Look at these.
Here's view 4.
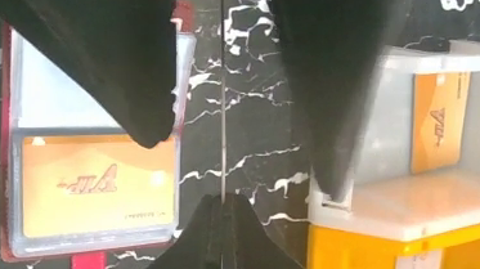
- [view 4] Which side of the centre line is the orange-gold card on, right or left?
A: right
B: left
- B
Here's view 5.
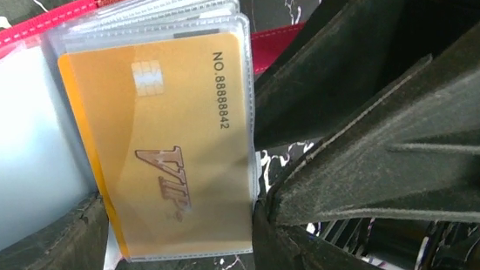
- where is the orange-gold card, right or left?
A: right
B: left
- B
